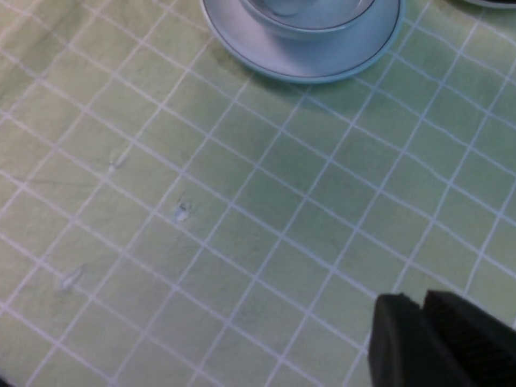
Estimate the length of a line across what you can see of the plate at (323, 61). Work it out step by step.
True span ≈ 14.6 cm
Edges: (221, 41), (392, 41)
Span in pixels = 392 − 221 = 171 px
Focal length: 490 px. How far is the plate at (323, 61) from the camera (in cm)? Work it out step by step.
Distance from the camera = focal length × true span / span in pixels = 490 × 14.6 / 171 = 41.8 cm
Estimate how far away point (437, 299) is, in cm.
10.3
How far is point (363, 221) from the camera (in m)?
0.40
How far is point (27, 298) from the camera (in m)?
0.36
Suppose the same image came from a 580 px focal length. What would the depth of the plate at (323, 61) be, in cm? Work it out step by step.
Distance from the camera = focal length × true span / span in pixels = 580 × 14.6 / 171 = 49.5 cm
